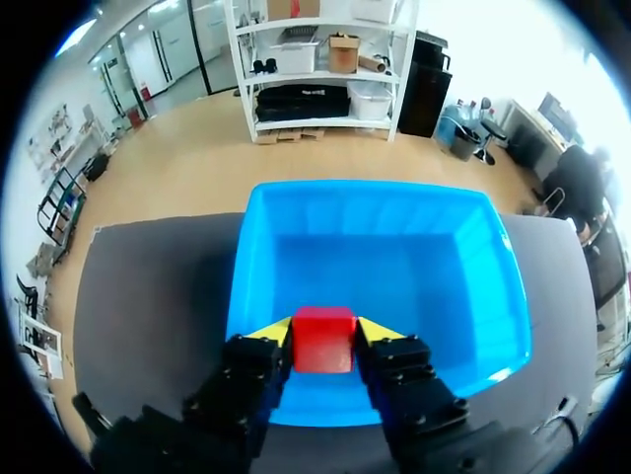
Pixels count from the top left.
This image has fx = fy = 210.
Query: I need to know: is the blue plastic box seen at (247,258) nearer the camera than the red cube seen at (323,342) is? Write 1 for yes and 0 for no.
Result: 0
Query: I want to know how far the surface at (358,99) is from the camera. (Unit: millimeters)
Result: Somewhere near 1216mm.
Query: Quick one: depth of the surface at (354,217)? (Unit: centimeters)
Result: 18.9cm or so.
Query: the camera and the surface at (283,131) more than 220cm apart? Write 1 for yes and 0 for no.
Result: 0
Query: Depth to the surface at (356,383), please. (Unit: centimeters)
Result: 14.6cm or so.
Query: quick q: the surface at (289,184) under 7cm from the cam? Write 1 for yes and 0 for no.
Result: 0
